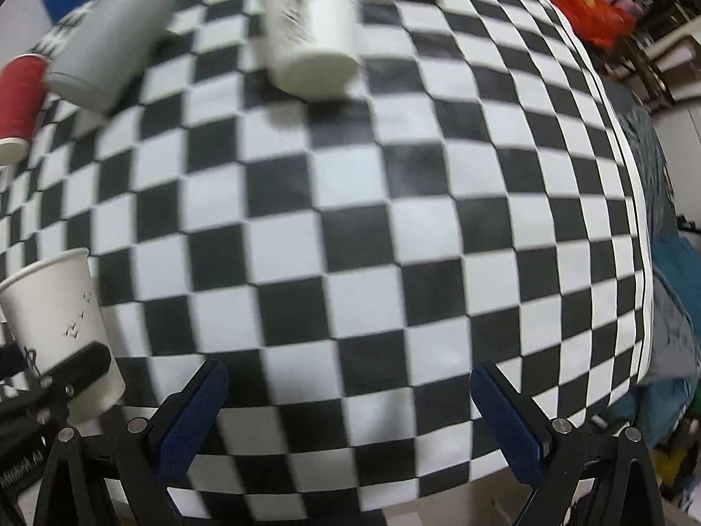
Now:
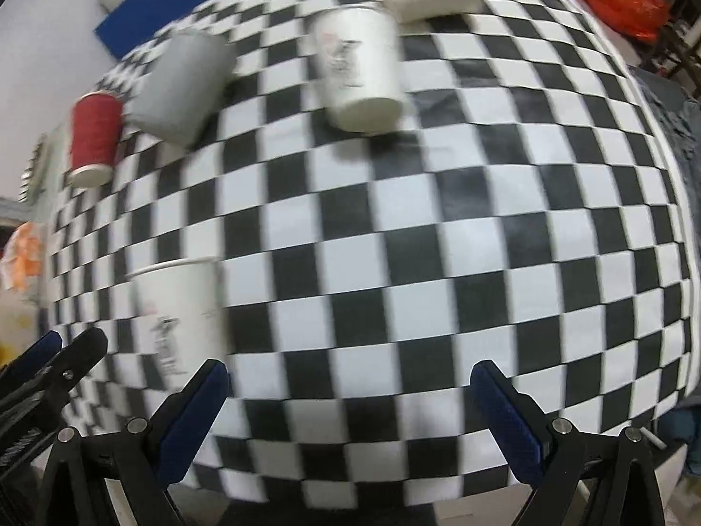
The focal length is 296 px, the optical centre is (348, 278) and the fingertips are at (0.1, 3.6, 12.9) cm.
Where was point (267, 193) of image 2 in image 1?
[189, 164]
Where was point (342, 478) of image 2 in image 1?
[288, 490]
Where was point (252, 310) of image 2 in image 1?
[169, 305]
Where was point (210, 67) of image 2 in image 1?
[142, 19]
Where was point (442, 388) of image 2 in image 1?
[391, 388]
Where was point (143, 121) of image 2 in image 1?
[59, 79]
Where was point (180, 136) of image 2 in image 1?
[97, 100]
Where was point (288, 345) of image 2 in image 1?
[211, 345]
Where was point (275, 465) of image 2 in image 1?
[213, 481]
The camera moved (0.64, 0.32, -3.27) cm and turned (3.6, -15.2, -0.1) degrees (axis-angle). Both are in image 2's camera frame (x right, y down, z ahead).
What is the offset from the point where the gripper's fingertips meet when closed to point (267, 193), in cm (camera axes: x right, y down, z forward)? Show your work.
Same point in image 1: (189, 164)
Lens distortion: too large to triangulate
Depth by eye ≈ 22.6 cm
Right of the camera ≈ -6.5 cm
Down from the camera ≈ -6.8 cm
From the fingertips = (right, down, depth) − fingertips = (-6.5, -6.8, 22.6) − (0.1, 3.6, 12.9) = (-6.6, -10.4, 9.7) cm
Between the fingers? no
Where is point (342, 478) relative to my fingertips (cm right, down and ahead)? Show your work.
Same point in image 1: (288, 490)
Lens distortion: too large to triangulate
Depth by eye ≈ 20.2 cm
Right of the camera ≈ -0.4 cm
Down from the camera ≈ 16.4 cm
From the fingertips = (right, down, depth) − fingertips = (-0.4, 16.4, 20.2) − (0.1, 3.6, 12.9) = (-0.5, 12.8, 7.3) cm
Between the fingers? no
